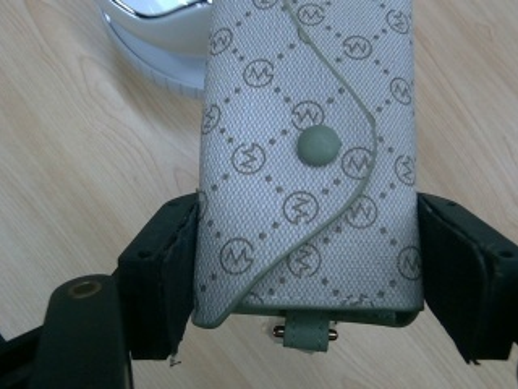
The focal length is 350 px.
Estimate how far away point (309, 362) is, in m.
0.226
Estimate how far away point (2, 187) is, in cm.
20.9
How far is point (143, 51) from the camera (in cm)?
22.6
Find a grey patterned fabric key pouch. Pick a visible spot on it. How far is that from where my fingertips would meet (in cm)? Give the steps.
Where the fingertips would meet: at (305, 221), depth ~ 11.2 cm
Grey patterned fabric key pouch: at (309, 162), depth ~ 8.2 cm
Forward = object depth - fingertip depth = 8.2 - 11.2 = -3.0 cm
Right of the fingertips ~ -0.1 cm
Down from the fingertips ~ -1.6 cm
Total distance = sqrt(forward**2 + right**2 + down**2) = sqrt((-3.0)**2 + (-0.1)**2 + (-1.6)**2) = 3.4 cm
